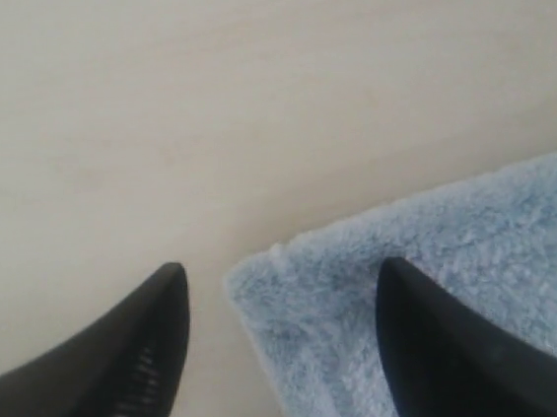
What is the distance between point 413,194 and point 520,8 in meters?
0.051

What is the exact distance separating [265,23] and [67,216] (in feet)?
0.272

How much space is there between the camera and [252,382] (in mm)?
148

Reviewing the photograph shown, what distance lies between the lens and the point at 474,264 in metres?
0.127

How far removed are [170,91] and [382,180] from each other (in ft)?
0.209

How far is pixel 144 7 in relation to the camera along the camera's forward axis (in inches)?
5.18

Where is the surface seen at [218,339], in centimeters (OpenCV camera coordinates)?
(-1.8, 3.9, 14.8)

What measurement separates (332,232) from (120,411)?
0.074 meters

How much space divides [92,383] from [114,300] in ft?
0.299

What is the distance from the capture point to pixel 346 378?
14.0cm

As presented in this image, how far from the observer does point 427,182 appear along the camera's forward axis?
12.7 centimetres

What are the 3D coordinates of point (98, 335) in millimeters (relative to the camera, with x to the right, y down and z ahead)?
(-30, 21, 81)

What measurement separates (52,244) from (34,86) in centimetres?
4.8

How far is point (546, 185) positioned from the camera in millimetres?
119

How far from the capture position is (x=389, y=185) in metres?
0.129

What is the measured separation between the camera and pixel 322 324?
5.41 inches

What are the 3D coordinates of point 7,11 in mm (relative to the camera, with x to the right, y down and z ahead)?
(-78, -57, 140)

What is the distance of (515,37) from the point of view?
0.115 metres
